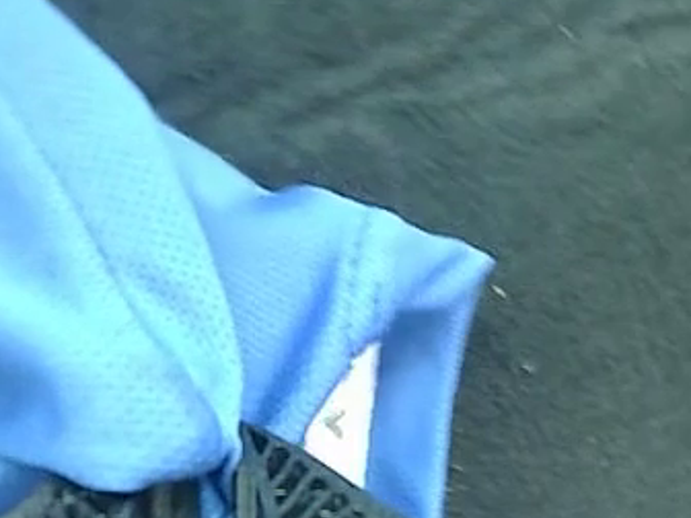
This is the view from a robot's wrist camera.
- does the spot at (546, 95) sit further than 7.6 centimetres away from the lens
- yes
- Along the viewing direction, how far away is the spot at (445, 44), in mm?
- 173 millimetres
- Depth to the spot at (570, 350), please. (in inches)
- 6.8 inches
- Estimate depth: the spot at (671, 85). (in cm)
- 17.6 centimetres
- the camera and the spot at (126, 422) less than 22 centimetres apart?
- yes
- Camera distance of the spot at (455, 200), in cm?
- 17.2 centimetres
